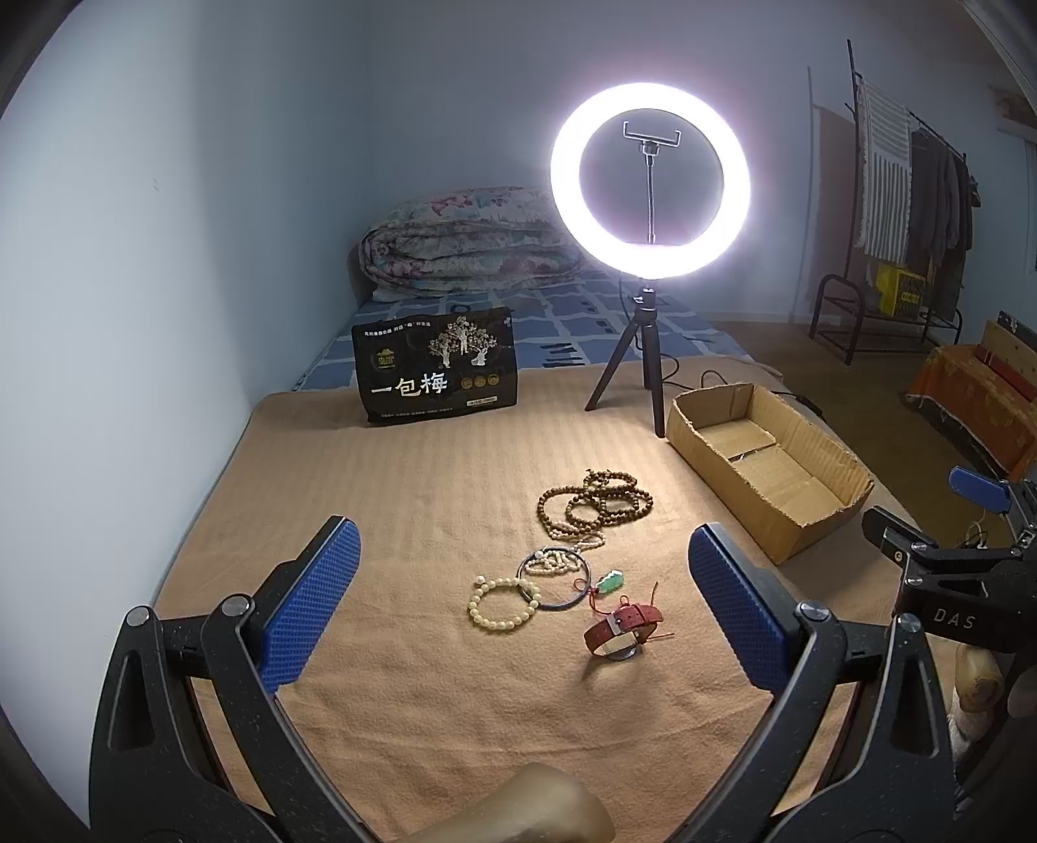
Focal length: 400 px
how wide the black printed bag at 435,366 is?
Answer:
My estimate is 15.2 centimetres.
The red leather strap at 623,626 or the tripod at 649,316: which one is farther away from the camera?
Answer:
The tripod sits farther back.
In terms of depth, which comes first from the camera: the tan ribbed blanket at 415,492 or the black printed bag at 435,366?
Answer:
It's the tan ribbed blanket.
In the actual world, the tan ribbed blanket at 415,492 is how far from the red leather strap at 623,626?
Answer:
About 29.2 centimetres.
